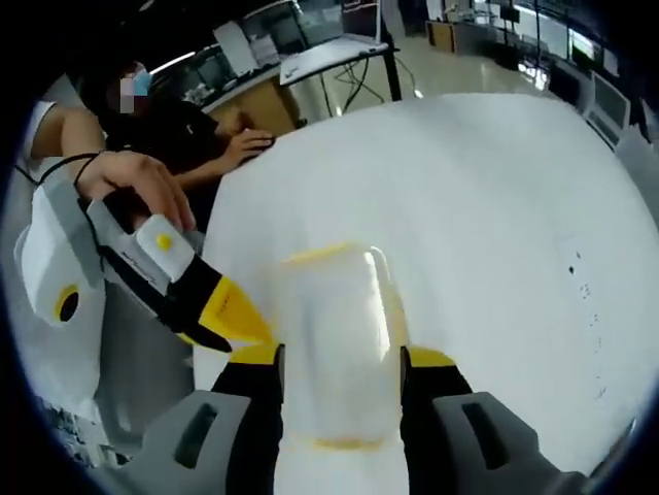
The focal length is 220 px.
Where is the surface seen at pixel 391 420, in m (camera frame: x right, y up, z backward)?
(0.056, -0.177, -0.173)

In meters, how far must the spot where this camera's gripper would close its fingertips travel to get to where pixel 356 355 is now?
0.108

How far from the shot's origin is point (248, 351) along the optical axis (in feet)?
0.297

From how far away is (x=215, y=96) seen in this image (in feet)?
4.566

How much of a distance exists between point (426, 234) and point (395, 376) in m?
0.173

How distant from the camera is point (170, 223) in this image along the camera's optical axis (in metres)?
0.088

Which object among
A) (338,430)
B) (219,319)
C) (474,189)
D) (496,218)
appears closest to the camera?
(219,319)

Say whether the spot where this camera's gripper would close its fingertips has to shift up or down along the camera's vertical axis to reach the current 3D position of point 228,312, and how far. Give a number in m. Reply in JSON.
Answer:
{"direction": "up", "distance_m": 0.023}

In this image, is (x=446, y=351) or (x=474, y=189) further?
(x=474, y=189)

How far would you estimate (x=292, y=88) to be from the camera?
1624 millimetres

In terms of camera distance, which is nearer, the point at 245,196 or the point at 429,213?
the point at 429,213

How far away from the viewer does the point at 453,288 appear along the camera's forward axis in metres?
0.221

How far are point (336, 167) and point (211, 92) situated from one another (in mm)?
2272

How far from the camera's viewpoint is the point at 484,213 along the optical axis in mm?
248

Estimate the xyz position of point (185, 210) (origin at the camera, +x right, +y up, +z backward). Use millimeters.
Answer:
(-97, 25, -113)

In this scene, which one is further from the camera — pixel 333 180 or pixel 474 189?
pixel 333 180

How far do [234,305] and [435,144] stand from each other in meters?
0.390

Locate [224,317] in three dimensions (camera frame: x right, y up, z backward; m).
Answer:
(-0.059, -0.034, -0.099)

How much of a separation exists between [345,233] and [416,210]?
0.102m

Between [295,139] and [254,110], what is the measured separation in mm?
1428

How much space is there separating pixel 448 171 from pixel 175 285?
0.359 metres

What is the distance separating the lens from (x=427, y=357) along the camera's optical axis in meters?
0.089

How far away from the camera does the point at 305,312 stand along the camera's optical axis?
258 millimetres

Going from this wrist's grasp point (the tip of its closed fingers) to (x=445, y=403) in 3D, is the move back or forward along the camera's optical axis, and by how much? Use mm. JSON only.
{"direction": "back", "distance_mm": 76}

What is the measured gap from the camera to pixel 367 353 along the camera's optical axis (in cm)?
21.7

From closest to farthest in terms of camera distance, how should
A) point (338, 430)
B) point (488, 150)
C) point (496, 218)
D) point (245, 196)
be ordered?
point (338, 430) → point (496, 218) → point (488, 150) → point (245, 196)

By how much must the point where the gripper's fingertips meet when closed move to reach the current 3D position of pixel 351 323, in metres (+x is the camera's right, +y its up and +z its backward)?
(0.004, -0.026, -0.110)
